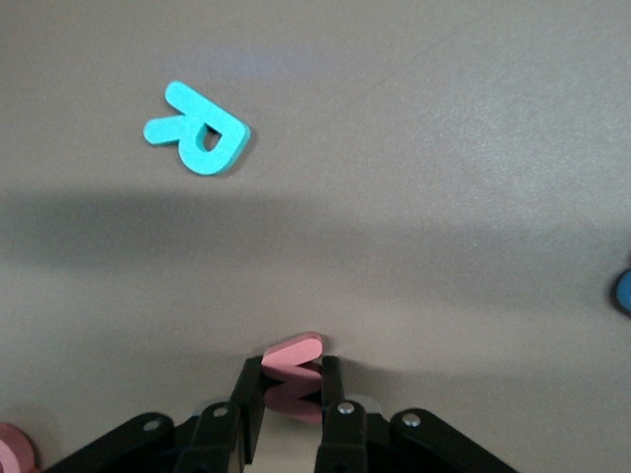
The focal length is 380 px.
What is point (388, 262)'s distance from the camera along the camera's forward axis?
15.1 centimetres

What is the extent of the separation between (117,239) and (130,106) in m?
0.054

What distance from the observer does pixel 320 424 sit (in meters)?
0.160

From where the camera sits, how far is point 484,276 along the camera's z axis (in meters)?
0.149

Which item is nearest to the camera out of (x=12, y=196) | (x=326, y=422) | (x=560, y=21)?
(x=326, y=422)

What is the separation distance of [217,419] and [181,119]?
104 mm

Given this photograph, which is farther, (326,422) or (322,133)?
(322,133)

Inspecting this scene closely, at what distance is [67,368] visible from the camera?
0.166m

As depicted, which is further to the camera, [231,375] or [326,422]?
[231,375]

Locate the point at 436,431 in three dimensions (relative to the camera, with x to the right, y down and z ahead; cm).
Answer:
(3.2, 5.3, 10.3)

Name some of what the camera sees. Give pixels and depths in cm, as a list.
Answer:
- pink letter (293, 379): 14.6 cm

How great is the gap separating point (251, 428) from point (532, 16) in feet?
0.576

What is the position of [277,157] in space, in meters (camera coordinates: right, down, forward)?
(-0.016, -0.031, 0.148)

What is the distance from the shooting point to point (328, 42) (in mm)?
141

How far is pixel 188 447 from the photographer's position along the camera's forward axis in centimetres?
9.3

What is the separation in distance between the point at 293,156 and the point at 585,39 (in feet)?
0.372

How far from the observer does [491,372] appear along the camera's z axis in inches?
6.06

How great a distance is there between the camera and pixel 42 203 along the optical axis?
0.515 feet
